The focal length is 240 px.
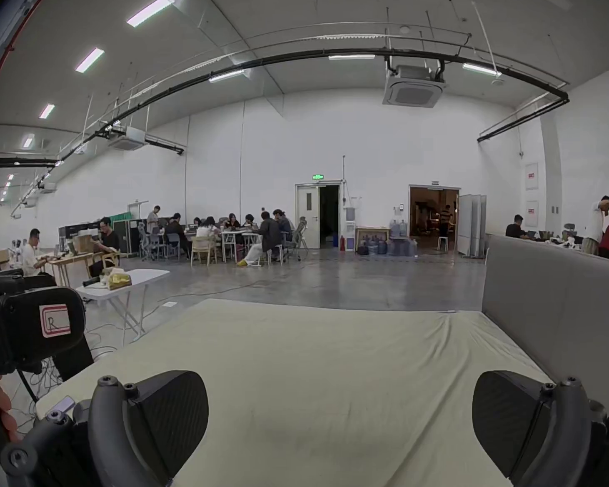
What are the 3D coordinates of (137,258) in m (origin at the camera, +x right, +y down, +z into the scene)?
(-5.998, 0.412, 7.175)

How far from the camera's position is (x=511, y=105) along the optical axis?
193.08 inches

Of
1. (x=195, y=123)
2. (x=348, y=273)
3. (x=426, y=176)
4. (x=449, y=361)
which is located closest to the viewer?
(x=449, y=361)

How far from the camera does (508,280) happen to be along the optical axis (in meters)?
0.905

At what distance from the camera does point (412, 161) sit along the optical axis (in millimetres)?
6398

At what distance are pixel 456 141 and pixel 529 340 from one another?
7.410m

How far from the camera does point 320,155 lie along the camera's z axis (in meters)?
7.084

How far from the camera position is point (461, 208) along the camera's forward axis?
19.275ft

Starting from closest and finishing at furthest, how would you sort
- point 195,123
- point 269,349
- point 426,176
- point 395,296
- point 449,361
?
point 449,361, point 269,349, point 395,296, point 426,176, point 195,123

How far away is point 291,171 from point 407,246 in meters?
4.230

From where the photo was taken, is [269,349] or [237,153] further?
[237,153]

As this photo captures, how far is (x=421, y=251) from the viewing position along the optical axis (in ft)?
22.180

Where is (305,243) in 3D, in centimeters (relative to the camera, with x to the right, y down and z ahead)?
(4.3, -0.2, 761.9)

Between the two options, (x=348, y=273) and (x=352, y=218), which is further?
(x=352, y=218)

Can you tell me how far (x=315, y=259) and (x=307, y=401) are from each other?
17.458 feet

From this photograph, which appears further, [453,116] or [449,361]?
[453,116]

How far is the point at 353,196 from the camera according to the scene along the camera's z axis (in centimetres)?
697.1

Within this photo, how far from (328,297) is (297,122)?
242.21 inches

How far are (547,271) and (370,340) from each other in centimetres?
88.3

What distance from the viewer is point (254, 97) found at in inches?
286.15

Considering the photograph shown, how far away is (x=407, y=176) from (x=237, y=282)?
558.0 cm

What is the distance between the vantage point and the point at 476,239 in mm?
5280

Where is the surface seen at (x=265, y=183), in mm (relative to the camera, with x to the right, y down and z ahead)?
(-1289, -1973, 7598)
